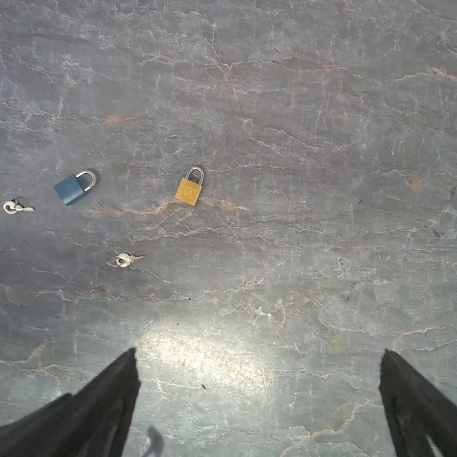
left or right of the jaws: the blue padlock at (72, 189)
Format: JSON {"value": "left"}
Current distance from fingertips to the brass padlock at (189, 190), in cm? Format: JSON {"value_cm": 23.3}
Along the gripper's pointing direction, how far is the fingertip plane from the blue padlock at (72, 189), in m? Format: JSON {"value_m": 0.212}
